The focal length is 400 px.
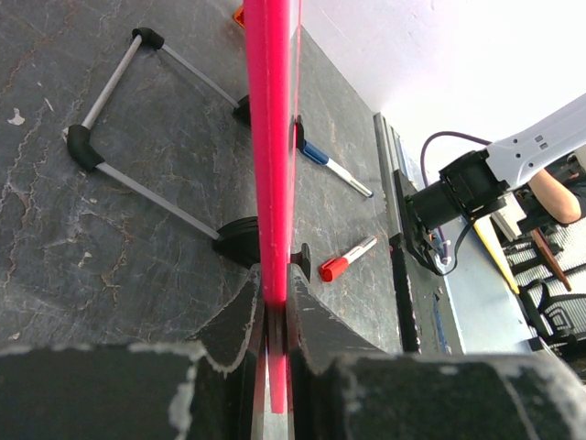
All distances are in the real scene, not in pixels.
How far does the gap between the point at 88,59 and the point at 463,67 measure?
0.730 m

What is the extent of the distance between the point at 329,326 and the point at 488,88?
2.817ft

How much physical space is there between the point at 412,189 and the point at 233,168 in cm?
44.7

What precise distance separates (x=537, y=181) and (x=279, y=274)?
1555mm

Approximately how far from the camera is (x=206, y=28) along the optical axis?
39.8cm

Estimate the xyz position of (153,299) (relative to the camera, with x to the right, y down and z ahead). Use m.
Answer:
(-0.071, 0.040, 0.199)

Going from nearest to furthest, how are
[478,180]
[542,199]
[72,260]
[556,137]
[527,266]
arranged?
[72,260]
[556,137]
[478,180]
[542,199]
[527,266]

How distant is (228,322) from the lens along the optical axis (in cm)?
9.1

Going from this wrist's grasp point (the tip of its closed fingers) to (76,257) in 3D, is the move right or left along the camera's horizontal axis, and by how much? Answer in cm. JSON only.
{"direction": "left", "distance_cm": 9.3}

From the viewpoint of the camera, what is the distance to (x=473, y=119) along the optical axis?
85.0 cm

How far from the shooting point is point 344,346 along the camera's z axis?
7.8cm

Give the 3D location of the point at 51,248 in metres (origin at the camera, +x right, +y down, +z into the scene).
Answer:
(-0.107, 0.013, 0.171)

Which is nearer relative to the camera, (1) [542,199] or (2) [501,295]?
(2) [501,295]

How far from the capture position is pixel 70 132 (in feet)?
0.664

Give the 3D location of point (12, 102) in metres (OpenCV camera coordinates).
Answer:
(-0.139, -0.058, 0.191)

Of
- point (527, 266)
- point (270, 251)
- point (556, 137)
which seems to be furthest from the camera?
point (527, 266)

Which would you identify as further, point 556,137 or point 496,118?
point 496,118

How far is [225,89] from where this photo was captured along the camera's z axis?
36.7 centimetres

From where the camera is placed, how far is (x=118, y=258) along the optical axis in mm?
195

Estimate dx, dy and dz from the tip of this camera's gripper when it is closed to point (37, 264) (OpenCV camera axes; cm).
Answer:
(-10.2, 0.0, 1.4)

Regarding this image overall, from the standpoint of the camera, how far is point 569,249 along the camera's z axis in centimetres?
395.9

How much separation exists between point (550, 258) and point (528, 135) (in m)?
3.534

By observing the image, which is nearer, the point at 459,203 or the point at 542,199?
the point at 459,203

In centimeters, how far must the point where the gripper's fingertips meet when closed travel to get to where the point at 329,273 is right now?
19.0

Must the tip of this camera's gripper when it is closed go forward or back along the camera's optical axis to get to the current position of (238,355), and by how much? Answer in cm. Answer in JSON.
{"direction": "back", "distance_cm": 7.7}

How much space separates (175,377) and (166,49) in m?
0.335

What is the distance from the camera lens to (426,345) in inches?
16.79
